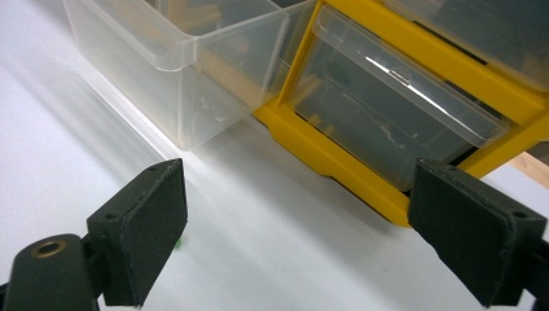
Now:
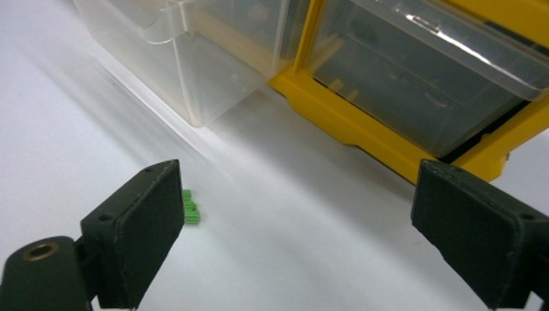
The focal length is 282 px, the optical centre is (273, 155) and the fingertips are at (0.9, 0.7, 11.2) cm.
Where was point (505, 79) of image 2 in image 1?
[459, 128]
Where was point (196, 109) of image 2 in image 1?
[187, 133]
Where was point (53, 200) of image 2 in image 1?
[21, 218]
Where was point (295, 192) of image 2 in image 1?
[275, 218]
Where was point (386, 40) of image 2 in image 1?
[357, 83]
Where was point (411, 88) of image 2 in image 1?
[378, 128]
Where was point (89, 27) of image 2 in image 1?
[79, 43]
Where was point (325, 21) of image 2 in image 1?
[309, 62]
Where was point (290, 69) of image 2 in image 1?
[274, 102]
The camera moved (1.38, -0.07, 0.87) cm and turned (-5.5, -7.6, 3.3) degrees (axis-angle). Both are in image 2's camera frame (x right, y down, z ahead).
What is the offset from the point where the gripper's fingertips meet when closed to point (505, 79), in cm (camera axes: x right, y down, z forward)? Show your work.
Match in image 1: (459, 128)
Lens distortion: small
With the camera's turn undone = (459, 128) rotated by (5.5, 7.6, -3.3) degrees = (519, 83)
Disparity in x = 519 − 505 = 14 px
Pixels from centre = 519 − 273 = 246 px
Depth = (focal length × move right − pixels from centre × move ahead) / disparity = (282 × 1.38 − 246 × 0.87) / 14 = (389.16 − 214.02) / 14 = 175.14 / 14 = 12.5 cm
Right of the camera = (x − centre x) × depth / focal length = (505 − 273) × 12.5 / 282 = 10.3 cm
Down from the camera = (y − centre y) × depth / focal length = (79 − 155) × 12.5 / 282 = -3.4 cm
Offset = (right, down, depth) − fingertips = (10.3, -3.4, 12.5) − (0.9, 0.7, 11.2) = (9.4, -4.1, 1.3) cm
Between the fingers? no
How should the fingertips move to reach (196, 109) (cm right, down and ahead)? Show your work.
Match in image 1: (187, 133)
Lens distortion: small
With the camera's turn undone = (187, 133) rotated by (5.5, 7.6, -3.3) degrees = (224, 110)
Disparity in x = 224 − 196 = 28 px
Pixels from centre = 224 − 273 = -49 px
Depth = (focal length × move right − pixels from centre × move ahead) / disparity = (282 × 1.38 − (-49) × 0.87) / 28 = (389.16 − (-42.63)) / 28 = 431.79 / 28 = 15.4 cm
Right of the camera = (x − centre x) × depth / focal length = (196 − 273) × 15.4 / 282 = -4.2 cm
Down from the camera = (y − centre y) × depth / focal length = (109 − 155) × 15.4 / 282 = -2.5 cm
Offset = (right, down, depth) − fingertips = (-4.2, -2.5, 15.4) − (0.9, 0.7, 11.2) = (-5.1, -3.2, 4.2) cm
Between the fingers? no
